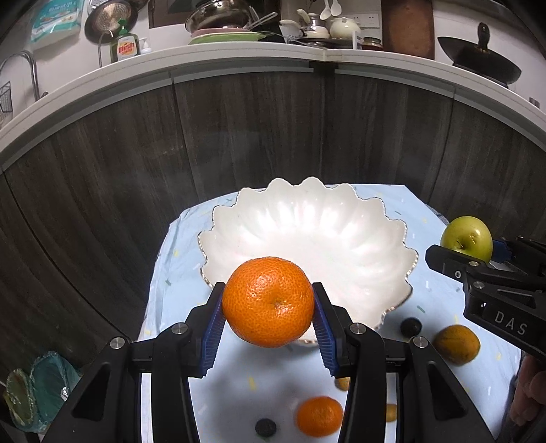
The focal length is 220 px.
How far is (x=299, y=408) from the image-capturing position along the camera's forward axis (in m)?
0.146

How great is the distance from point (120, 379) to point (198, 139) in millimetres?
459

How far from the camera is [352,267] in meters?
0.297

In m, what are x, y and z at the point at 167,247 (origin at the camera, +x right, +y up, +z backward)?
(-0.178, -0.042, -0.338)

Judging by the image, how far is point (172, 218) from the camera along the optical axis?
1.546ft

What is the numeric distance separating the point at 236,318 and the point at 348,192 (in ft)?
1.040

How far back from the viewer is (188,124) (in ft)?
1.294

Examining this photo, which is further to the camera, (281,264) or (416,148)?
(416,148)

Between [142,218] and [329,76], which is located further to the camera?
[329,76]

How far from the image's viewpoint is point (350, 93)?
1.673ft

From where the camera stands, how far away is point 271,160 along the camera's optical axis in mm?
584

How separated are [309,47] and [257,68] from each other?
0.175 m

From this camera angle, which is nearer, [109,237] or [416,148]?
[109,237]

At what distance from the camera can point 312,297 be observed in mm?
97

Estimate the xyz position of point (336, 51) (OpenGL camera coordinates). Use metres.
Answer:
(0.176, 0.469, -0.447)

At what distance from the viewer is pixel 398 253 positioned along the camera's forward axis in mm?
262

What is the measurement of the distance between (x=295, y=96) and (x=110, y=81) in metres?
0.455

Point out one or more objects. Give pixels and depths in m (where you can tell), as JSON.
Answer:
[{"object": "white scalloped bowl", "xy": [306, 224], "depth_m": 0.367}, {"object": "dull orange fruit", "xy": [456, 343]}, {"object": "apple", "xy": [466, 239]}, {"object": "orange mandarin", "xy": [267, 301], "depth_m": 0.088}]
